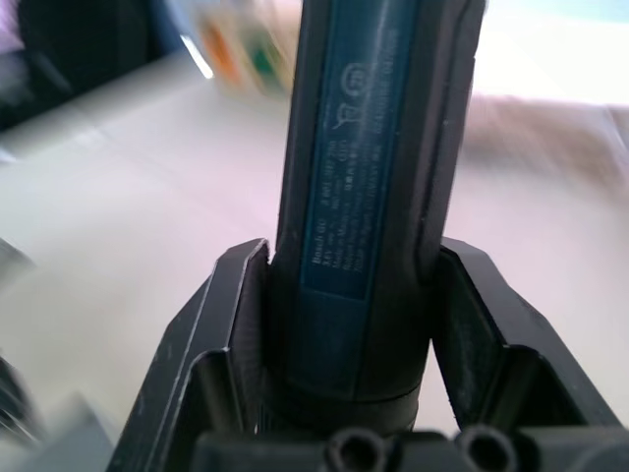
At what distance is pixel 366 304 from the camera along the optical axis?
7.3cm

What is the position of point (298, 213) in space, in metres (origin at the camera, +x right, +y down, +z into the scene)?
(-0.003, -0.004, 0.074)

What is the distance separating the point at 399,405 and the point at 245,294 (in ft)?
0.133

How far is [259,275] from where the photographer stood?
8.4 cm

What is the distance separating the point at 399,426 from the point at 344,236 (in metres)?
0.043

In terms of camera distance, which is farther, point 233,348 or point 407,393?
point 407,393

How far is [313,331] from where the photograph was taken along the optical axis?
0.076 m

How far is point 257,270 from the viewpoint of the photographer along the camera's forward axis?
82mm

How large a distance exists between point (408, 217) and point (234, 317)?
3.4cm

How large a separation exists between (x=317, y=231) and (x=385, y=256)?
0.013 meters

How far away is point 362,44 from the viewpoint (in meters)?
0.064

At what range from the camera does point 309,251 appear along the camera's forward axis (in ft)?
0.242

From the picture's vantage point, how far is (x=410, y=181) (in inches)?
2.65

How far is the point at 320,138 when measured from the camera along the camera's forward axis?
2.73 inches

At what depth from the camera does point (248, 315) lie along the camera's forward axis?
0.070 metres

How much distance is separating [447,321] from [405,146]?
0.035 meters

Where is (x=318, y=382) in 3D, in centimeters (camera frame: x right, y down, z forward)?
(0.1, 3.0, 7.8)

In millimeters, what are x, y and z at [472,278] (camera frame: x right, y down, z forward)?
(28, 8, 68)

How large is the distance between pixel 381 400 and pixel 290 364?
0.066ft
